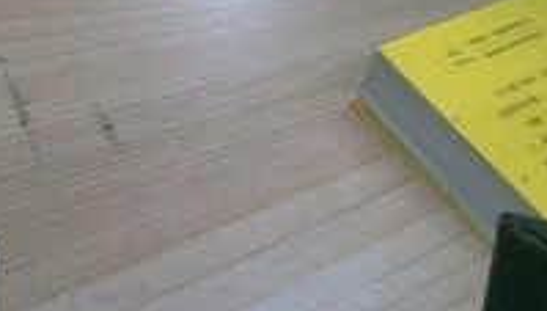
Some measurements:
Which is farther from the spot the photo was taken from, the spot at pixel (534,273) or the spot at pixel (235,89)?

spot at pixel (235,89)

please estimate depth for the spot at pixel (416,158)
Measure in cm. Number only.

17.5

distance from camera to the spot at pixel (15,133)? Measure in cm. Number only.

15.5

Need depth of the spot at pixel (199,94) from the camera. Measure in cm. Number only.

17.8

